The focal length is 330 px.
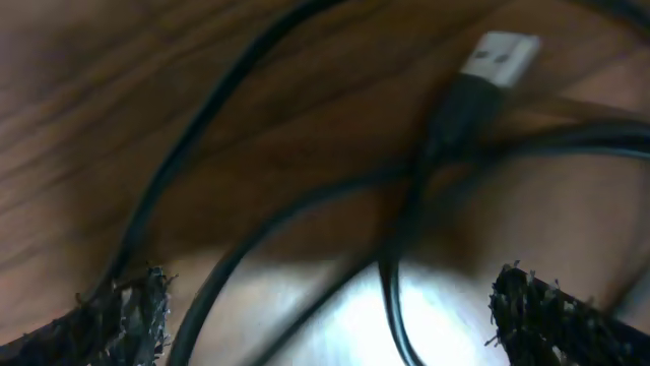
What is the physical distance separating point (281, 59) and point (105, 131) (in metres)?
0.055

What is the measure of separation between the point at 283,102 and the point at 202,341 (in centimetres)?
8.3

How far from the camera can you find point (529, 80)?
0.093m

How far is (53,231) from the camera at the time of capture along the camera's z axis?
100 mm

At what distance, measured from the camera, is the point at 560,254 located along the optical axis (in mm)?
105

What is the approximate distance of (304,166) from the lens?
0.098 meters

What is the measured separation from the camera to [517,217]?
0.334 ft

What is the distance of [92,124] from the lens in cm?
9.4

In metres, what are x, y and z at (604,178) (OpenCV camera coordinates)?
(0.086, -0.001, 0.100)

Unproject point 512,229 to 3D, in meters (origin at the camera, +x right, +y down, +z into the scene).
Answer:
(0.060, 0.015, 0.103)

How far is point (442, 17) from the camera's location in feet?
0.294

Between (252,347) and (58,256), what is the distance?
0.068 meters

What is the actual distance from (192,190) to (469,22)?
0.092 metres

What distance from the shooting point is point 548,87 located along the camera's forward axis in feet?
0.308
